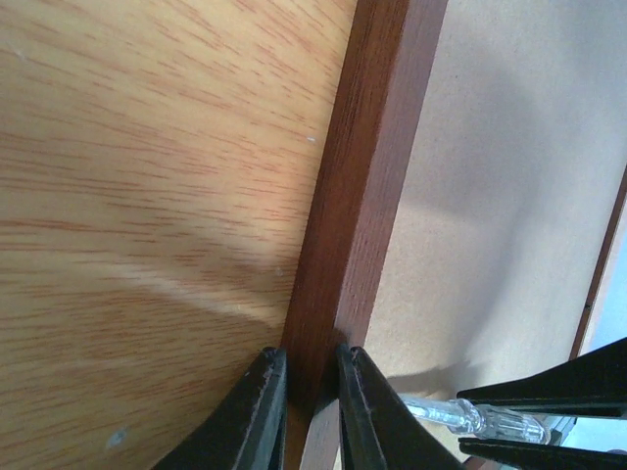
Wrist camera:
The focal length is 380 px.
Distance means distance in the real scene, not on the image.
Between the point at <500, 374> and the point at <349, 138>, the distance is 20 cm.
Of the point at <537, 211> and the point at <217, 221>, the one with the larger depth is the point at <537, 211>.
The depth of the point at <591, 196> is 29 cm.
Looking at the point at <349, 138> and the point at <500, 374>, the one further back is the point at <500, 374>.
